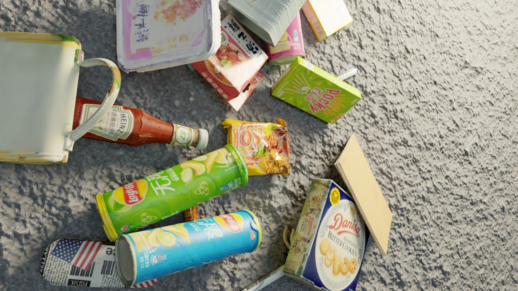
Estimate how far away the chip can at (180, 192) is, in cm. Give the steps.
Edge pixels: (101, 220), (245, 164)
Physical size across the view ≈ 23.2 cm
Apparent size = sqrt((245 - 101)^2 + (220 - 164)^2) = 155 px
Focal length ≈ 370 px
Depth = focal length * physical size / apparent size = 370 * 23.2 / 155 = 55.4 cm
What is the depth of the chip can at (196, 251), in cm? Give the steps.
Edge pixels: (116, 261), (261, 233)
Physical size across the view ≈ 22.0 cm
Apparent size = sqrt((261 - 116)^2 + (261 - 233)^2) = 148 px
Depth = focal length * physical size / apparent size = 370 * 22.0 / 148 = 55.0 cm
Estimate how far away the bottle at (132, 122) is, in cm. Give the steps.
Edge pixels: (74, 115), (207, 143)
Physical size across the view ≈ 20.6 cm
Apparent size = sqrt((207 - 74)^2 + (143 - 115)^2) = 136 px
Depth = focal length * physical size / apparent size = 370 * 20.6 / 136 = 56.0 cm
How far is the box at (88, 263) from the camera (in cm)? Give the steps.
Edge pixels: (41, 262), (116, 264)
Physical size across the view ≈ 10.8 cm
Apparent size = sqrt((116 - 41)^2 + (264 - 262)^2) = 75 px
Depth = focal length * physical size / apparent size = 370 * 10.8 / 75 = 53.3 cm
